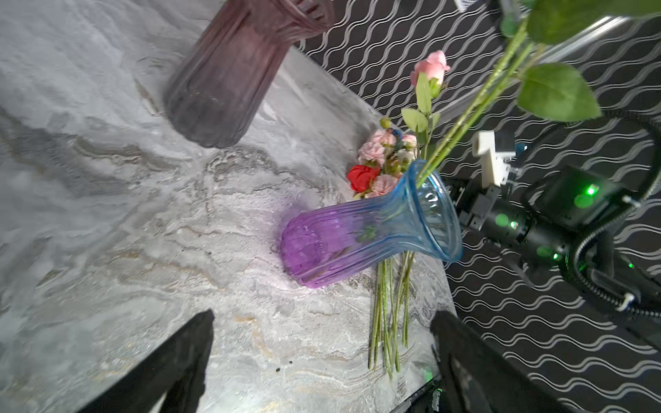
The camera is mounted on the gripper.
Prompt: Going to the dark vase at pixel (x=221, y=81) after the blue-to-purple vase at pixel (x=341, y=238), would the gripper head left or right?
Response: left

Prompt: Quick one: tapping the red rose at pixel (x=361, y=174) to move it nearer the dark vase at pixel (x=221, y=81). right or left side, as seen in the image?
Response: right

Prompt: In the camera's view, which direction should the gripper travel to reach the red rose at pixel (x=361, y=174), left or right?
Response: right

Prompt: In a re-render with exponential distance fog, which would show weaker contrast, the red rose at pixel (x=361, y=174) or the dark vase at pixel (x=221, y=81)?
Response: the red rose

